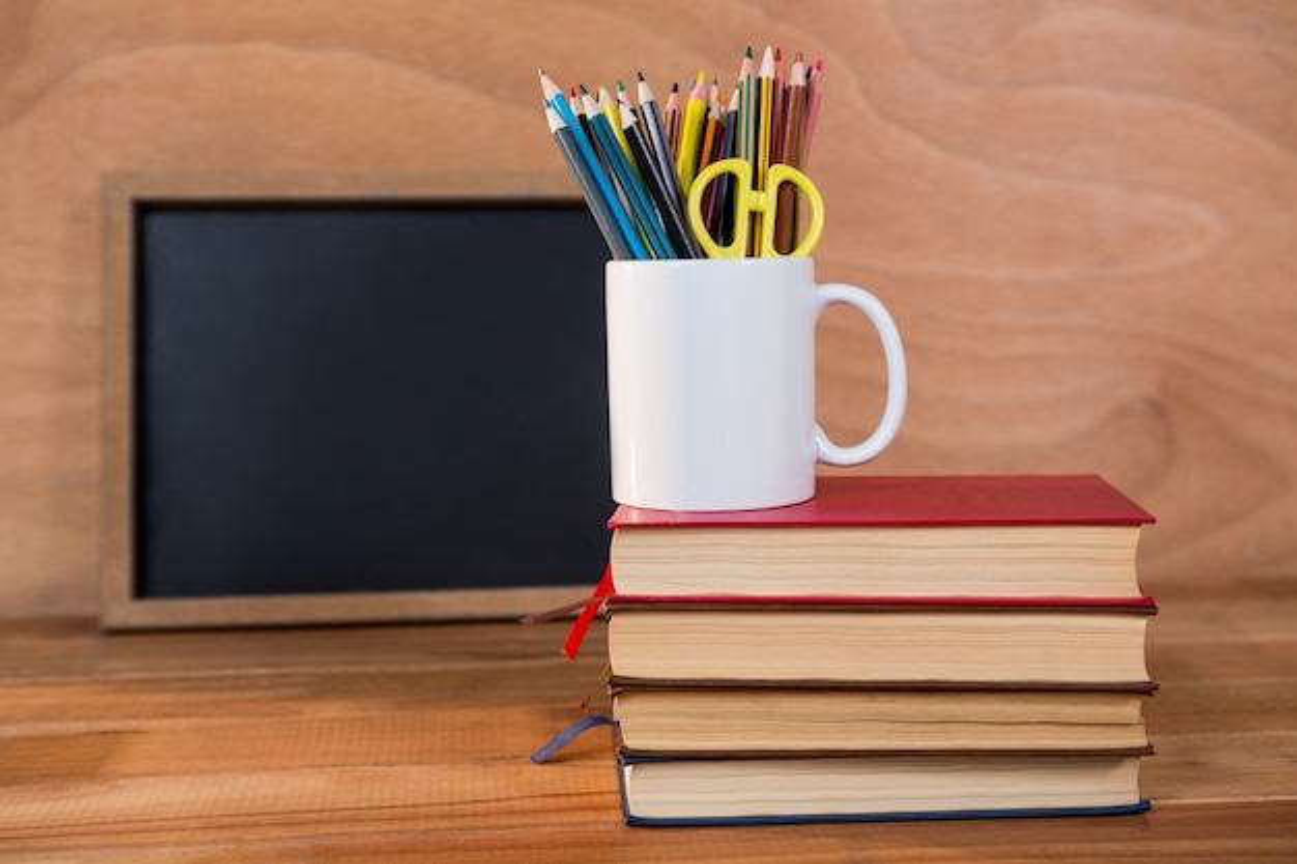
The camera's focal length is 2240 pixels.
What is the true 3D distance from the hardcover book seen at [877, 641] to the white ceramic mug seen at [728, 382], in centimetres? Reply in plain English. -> The straight-line distance between the hardcover book seen at [877, 641] and the white ceramic mug seen at [728, 382] is 11.7 cm.
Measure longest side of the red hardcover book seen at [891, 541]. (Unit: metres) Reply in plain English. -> At full length, the red hardcover book seen at [891, 541] measures close to 0.205 m.
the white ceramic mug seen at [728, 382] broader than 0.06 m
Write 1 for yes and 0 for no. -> 1
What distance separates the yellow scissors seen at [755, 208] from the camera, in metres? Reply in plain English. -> From where the picture was taken, the yellow scissors seen at [755, 208] is about 0.891 m away.
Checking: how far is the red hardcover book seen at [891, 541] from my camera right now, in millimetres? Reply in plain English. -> Relative to the camera, the red hardcover book seen at [891, 541] sits at a depth of 845 mm.
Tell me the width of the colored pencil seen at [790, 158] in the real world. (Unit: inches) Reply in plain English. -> To fit around the colored pencil seen at [790, 158], the fingers should spread 0.3 in.
